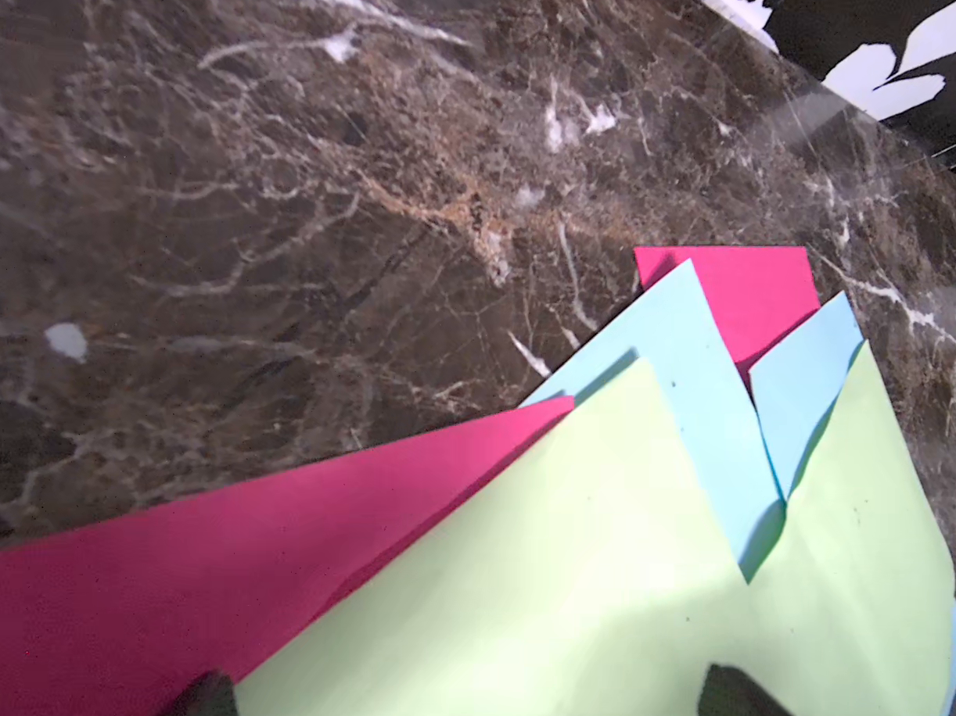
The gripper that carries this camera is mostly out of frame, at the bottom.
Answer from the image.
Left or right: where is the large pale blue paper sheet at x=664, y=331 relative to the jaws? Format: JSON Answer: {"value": "right"}
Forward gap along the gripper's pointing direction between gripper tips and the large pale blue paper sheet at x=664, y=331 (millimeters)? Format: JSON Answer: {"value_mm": 122}
